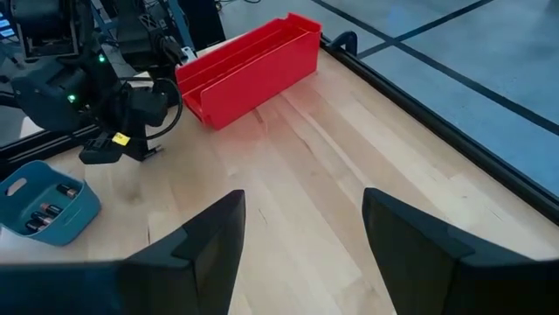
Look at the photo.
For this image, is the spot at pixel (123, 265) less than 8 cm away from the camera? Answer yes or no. Yes
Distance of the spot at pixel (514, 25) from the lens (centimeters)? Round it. ~202 cm
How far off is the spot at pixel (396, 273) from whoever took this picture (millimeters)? ~84 mm
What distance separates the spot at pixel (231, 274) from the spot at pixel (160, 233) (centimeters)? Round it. ~38 cm
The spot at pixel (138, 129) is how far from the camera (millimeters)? ~477 mm
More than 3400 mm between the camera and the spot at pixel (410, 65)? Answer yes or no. No
